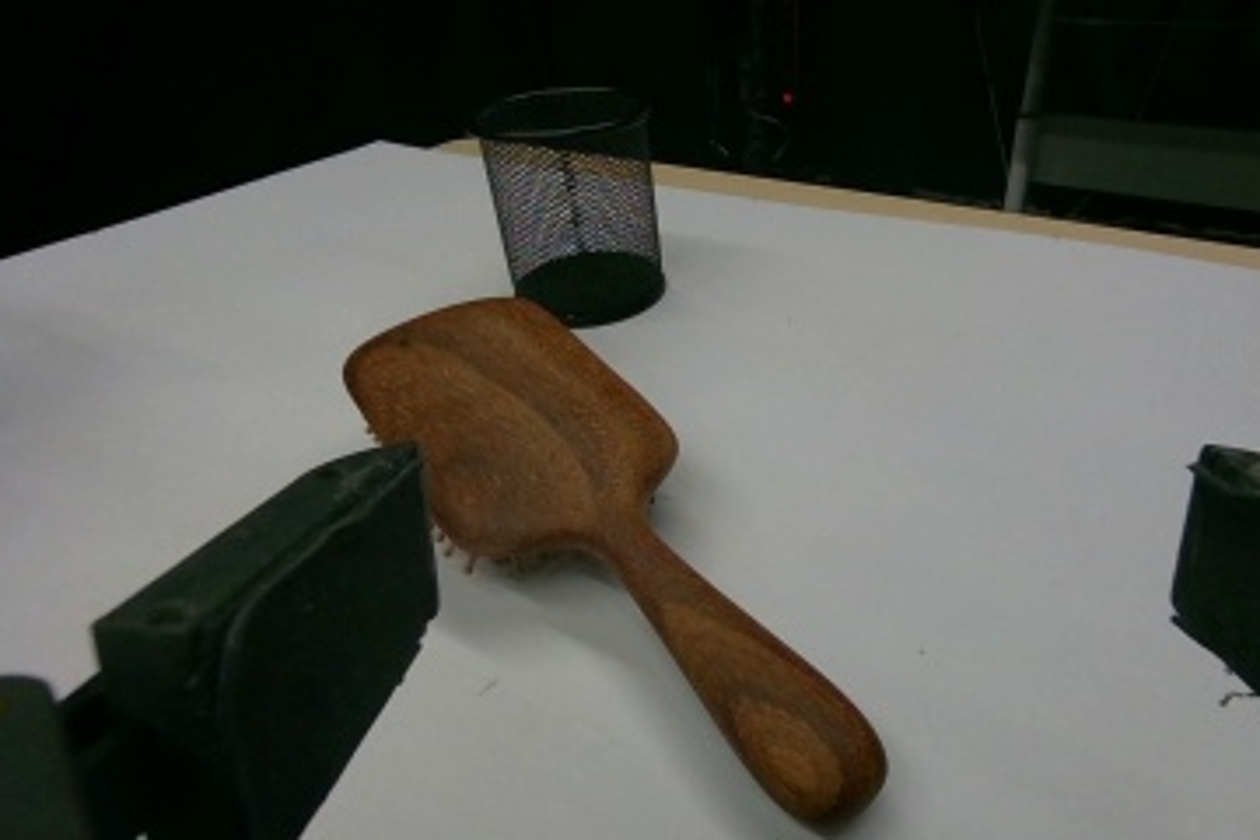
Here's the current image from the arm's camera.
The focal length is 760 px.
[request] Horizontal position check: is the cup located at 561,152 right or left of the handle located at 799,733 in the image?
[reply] left
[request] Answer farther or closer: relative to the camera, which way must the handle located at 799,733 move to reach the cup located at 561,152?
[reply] farther
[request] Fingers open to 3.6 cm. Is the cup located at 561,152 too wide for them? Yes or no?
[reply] Yes.
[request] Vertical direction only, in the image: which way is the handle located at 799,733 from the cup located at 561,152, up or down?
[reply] down
